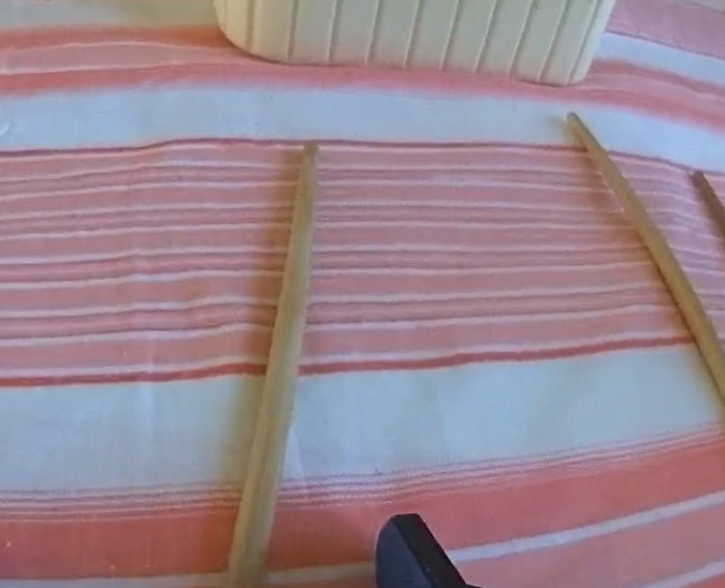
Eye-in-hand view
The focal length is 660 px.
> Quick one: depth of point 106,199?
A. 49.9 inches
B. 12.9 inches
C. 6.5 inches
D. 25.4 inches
C
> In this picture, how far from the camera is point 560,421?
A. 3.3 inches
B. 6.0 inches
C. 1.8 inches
B
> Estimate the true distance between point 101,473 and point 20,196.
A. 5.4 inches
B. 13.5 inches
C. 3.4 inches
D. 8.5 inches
C
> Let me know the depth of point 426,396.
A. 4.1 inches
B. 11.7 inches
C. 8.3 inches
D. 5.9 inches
D
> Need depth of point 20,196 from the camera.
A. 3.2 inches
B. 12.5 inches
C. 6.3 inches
C
